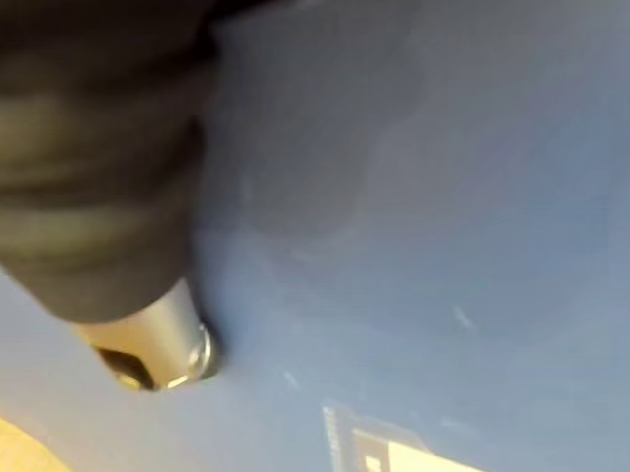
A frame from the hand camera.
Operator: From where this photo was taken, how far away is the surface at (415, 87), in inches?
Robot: 3.2 in.
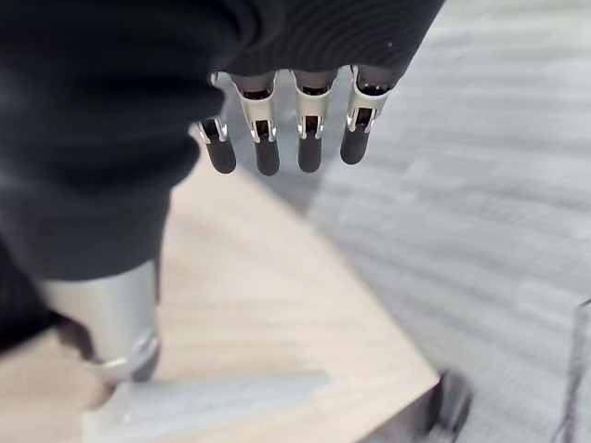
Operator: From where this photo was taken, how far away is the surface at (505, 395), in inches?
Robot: 22.0 in.
